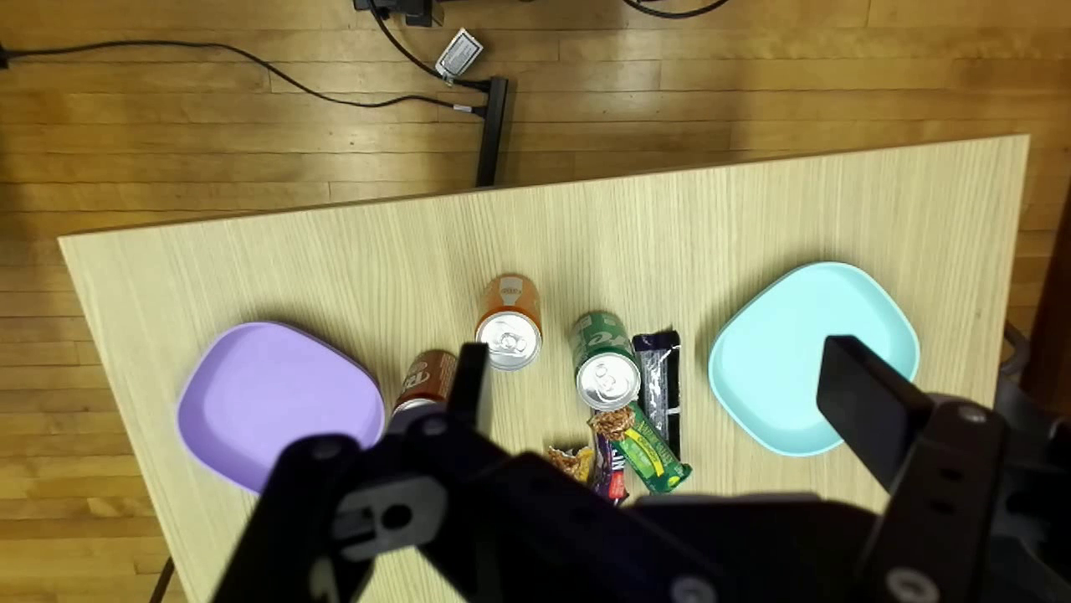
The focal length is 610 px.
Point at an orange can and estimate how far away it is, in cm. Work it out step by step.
Position in the image: (507, 329)
Opposite edges: (478, 324), (540, 320)
Apparent span = sqrt((540 - 478)**2 + (324 - 320)**2) = 62 px
True span ~ 5.1 cm
Depth = focal length * true span / apparent span = 610 * 5.1 / 62 = 50.2 cm
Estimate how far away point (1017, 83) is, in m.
1.242
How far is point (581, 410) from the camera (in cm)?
64.1
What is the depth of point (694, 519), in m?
0.090
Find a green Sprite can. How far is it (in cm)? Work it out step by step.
Position in the image: (604, 358)
Opposite edges: (575, 365), (634, 355)
Apparent span = sqrt((634 - 575)**2 + (365 - 355)**2) = 60 px
True span ~ 5.0 cm
Depth = focal length * true span / apparent span = 610 * 5.0 / 60 = 50.8 cm
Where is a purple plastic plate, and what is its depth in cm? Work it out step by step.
Position in the image: (277, 390)
Opposite edges: (238, 484), (323, 343)
Apparent span = sqrt((323 - 238)**2 + (484 - 343)**2) = 165 px
True span ~ 17.5 cm
Depth = focal length * true span / apparent span = 610 * 17.5 / 165 = 64.7 cm
